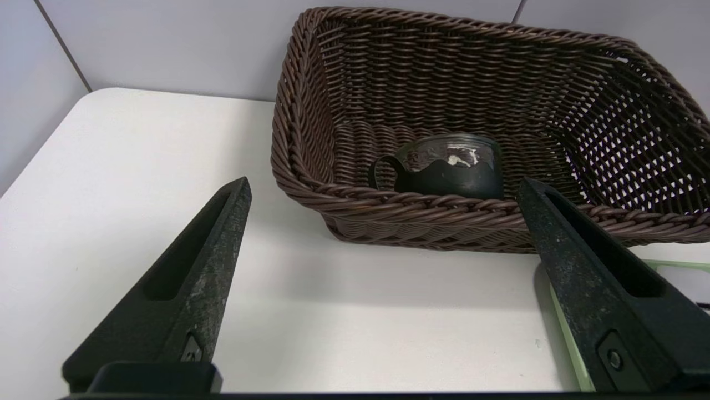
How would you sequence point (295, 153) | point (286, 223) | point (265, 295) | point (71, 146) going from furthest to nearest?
point (71, 146)
point (286, 223)
point (265, 295)
point (295, 153)

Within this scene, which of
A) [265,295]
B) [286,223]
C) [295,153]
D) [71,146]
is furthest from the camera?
[71,146]

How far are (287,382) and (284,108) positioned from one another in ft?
0.555

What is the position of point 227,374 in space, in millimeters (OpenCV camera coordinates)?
(-76, 109, 219)

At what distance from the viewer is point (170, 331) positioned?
65 millimetres

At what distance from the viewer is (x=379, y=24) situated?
0.292 meters

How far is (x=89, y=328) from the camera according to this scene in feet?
0.748

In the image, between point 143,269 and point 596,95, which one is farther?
point 596,95

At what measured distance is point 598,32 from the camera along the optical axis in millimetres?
308

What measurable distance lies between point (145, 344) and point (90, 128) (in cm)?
34.7

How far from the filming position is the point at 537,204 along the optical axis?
10.8 centimetres

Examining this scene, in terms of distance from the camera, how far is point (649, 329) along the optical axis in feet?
0.213

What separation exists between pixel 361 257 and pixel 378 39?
181 mm

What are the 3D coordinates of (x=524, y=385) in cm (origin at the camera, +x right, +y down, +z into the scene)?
(11.3, 12.2, 23.1)

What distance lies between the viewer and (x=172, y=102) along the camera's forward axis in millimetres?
359

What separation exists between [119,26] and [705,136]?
466mm

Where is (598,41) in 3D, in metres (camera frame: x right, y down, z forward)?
(0.209, -0.131, 0.300)

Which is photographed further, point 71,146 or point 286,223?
point 71,146

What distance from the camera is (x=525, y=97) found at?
33.8 centimetres

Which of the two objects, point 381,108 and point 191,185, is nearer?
point 191,185

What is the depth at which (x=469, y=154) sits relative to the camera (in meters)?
0.230

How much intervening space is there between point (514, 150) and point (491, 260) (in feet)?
0.406

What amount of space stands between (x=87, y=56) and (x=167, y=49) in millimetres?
81
